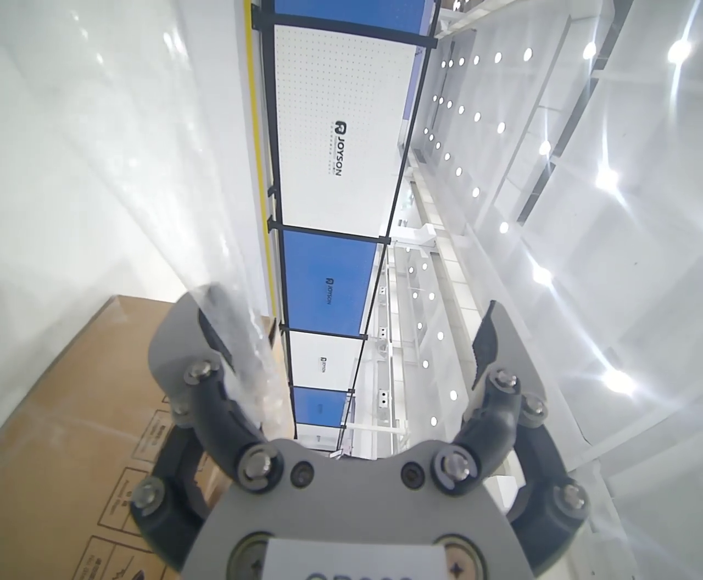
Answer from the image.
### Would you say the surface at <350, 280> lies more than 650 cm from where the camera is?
No.

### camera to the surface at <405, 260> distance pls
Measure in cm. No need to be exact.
999

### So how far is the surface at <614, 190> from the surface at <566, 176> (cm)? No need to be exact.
138

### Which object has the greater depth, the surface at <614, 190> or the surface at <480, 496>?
surface at <614, 190>

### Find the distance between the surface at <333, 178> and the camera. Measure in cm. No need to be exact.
219

